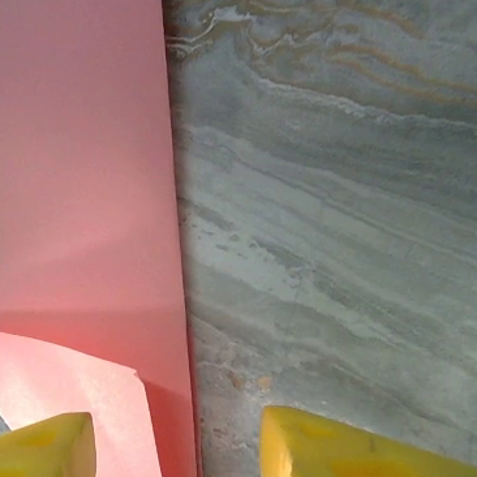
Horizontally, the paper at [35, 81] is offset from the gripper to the left.
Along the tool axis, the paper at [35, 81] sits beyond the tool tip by 93 millimetres.
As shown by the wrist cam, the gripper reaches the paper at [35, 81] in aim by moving up.
